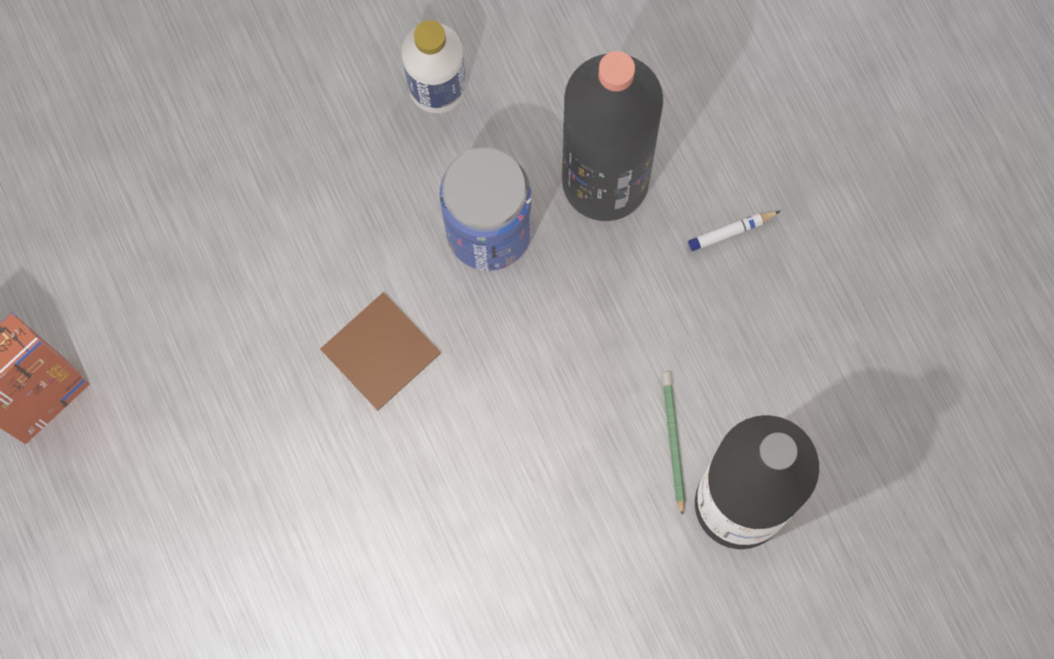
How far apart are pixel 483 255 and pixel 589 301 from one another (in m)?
0.12

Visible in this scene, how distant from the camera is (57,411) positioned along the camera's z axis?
6.114ft

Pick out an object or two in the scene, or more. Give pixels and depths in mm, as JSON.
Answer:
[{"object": "tile", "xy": [380, 351], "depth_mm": 1878}]

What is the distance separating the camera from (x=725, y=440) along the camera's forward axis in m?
1.62

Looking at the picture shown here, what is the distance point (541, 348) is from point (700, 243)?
189 millimetres

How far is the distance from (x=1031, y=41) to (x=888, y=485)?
48.4 cm

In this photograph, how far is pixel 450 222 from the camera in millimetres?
1780

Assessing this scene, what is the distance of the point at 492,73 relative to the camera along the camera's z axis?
1.95m

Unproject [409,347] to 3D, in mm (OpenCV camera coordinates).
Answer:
(-115, 17, 1879)

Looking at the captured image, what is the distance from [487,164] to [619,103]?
176 mm

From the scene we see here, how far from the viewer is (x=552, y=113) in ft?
6.36

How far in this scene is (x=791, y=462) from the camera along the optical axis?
5.057ft

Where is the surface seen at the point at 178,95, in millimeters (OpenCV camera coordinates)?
(-355, -238, 1946)

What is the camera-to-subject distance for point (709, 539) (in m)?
1.84

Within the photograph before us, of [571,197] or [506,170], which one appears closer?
[506,170]

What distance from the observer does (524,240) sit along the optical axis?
1.86m
